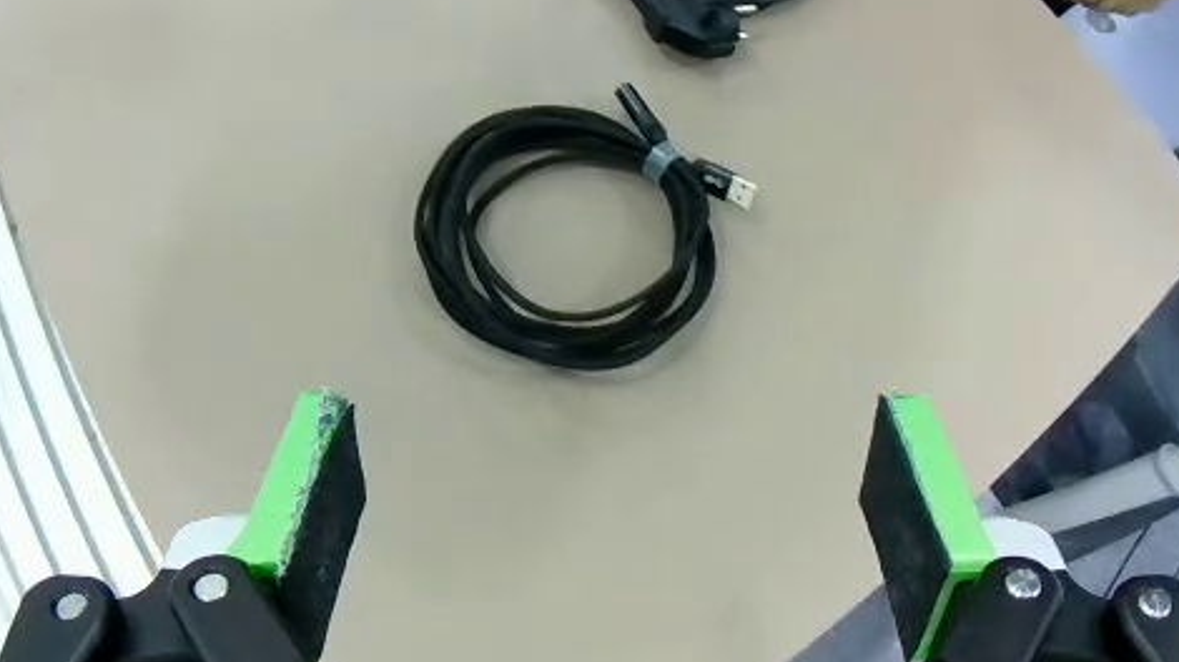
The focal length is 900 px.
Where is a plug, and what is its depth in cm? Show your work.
Pixel: (691, 26)
Endpoints: (635, 7), (738, 41)
Size in the image = sqrt((738 - 635)^2 + (41 - 7)^2) = 108 px
True size: about 5.7 cm
Distance = focal length * true size / size in the image = 900 * 5.7 / 108 = 47.5 cm
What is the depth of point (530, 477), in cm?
37.9
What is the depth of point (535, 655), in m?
0.349
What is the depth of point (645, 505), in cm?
37.9
